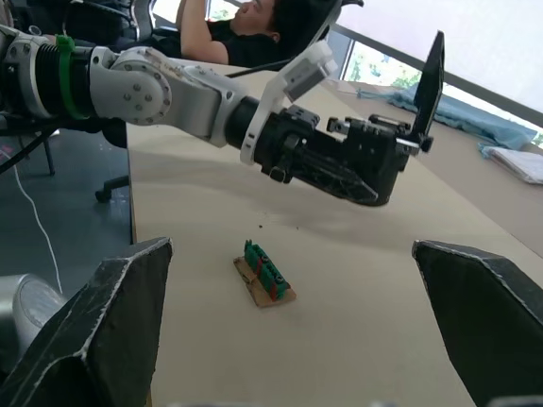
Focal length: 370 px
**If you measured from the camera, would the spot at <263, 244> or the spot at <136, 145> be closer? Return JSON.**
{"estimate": "spot at <263, 244>"}

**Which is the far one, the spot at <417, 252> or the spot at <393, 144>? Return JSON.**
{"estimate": "spot at <393, 144>"}

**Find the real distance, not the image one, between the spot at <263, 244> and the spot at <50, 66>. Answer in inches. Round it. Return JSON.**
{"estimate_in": 9}

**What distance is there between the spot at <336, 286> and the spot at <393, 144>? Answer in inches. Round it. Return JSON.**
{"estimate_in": 5}

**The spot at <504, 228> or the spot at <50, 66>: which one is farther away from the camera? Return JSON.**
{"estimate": "spot at <504, 228>"}

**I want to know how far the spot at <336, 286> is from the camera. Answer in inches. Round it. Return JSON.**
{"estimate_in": 11}

